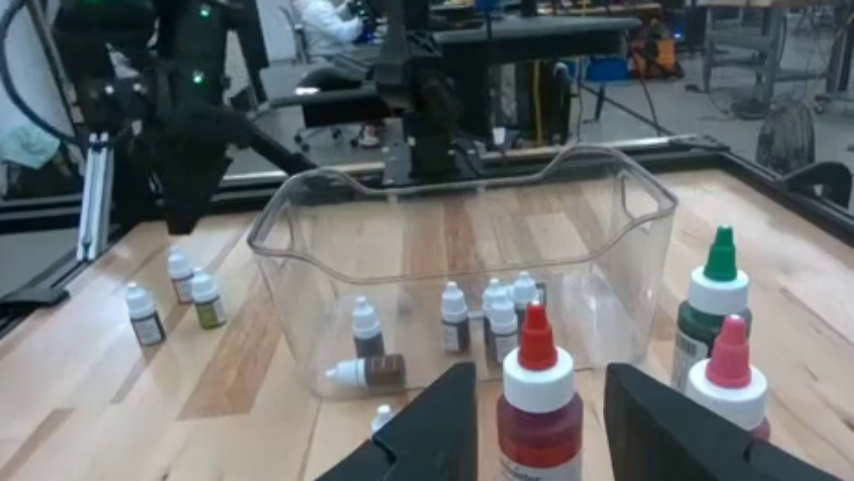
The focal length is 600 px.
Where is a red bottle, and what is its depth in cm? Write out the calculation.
Position in the image: (542, 406)
Edge pixels: (498, 434), (580, 434)
Apparent span = 580 − 498 = 82 px
True span ≈ 3.2 cm
Depth = focal length × true span / apparent span = 600 × 3.2 / 82 = 23.4 cm
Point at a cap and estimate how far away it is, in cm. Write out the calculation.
Position in the image: (538, 344)
Edge pixels: (537, 304), (537, 370)
Apparent span = 370 − 304 = 66 px
True span ≈ 2.5 cm
Depth = focal length × true span / apparent span = 600 × 2.5 / 66 = 22.7 cm
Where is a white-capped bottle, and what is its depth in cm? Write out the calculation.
Position in the image: (139, 300)
Edge pixels: (134, 284), (154, 345)
Apparent span = √((154 − 134)² + (345 − 284)²) = 64 px
True span ≈ 4.9 cm
Depth = focal length × true span / apparent span = 600 × 4.9 / 64 = 45.9 cm
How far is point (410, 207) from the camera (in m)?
0.41
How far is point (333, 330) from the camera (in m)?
0.33
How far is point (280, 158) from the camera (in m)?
0.73
